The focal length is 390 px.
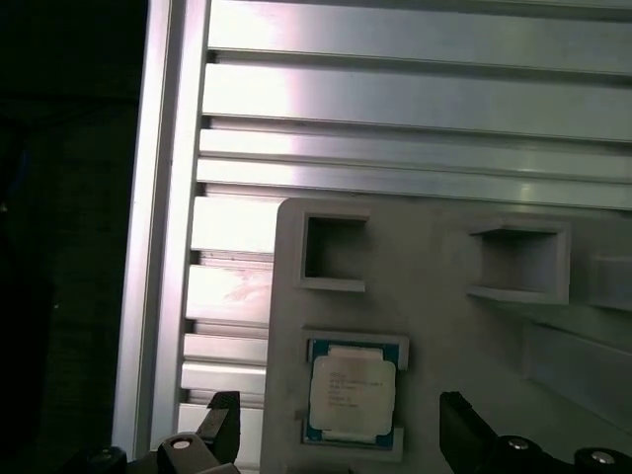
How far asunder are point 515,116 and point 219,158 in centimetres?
17.5

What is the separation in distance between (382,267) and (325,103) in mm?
101

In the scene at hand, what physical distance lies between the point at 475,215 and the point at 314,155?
0.098 meters

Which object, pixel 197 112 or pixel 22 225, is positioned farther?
pixel 22 225

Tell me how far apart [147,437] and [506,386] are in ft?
0.676

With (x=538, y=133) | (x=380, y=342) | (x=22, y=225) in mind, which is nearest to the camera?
(x=380, y=342)

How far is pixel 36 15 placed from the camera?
3.604 feet

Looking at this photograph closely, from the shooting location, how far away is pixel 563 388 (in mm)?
183

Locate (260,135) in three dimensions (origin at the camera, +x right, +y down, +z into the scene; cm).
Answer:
(-3.2, -6.2, 23.1)

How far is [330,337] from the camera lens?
0.206 m

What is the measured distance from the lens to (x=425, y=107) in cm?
22.8

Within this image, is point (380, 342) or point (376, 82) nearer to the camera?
point (380, 342)

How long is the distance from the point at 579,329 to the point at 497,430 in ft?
0.238

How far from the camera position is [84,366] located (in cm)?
105.6

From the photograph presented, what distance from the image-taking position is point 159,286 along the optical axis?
0.230 meters

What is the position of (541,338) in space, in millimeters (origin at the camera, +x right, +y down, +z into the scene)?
(119, 51, 204)

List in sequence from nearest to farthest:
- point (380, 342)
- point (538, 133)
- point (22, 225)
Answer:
1. point (380, 342)
2. point (538, 133)
3. point (22, 225)

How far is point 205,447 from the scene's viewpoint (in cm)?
9.8

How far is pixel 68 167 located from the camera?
1.083 m

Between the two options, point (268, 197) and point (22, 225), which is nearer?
point (268, 197)

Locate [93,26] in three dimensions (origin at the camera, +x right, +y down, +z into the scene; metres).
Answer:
(-0.622, -0.606, 1.092)

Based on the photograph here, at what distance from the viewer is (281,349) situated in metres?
0.218

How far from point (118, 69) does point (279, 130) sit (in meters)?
1.086
